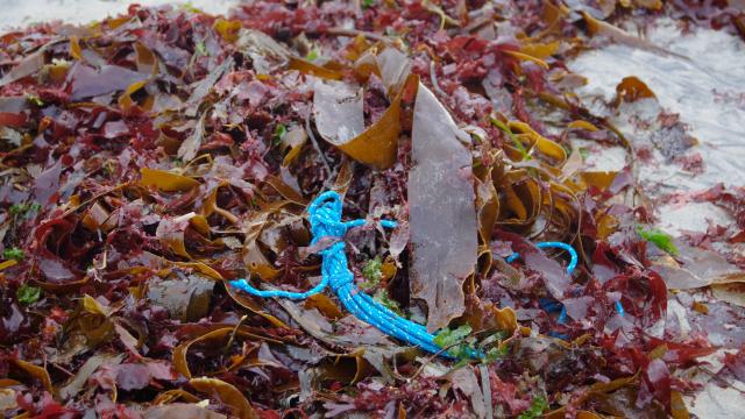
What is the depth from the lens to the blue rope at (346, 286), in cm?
153.8
